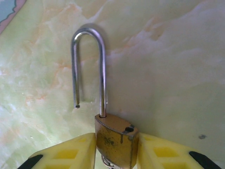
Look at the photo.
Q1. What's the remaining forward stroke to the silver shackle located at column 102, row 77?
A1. 1.0 cm

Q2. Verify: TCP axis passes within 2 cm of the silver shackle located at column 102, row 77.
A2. no

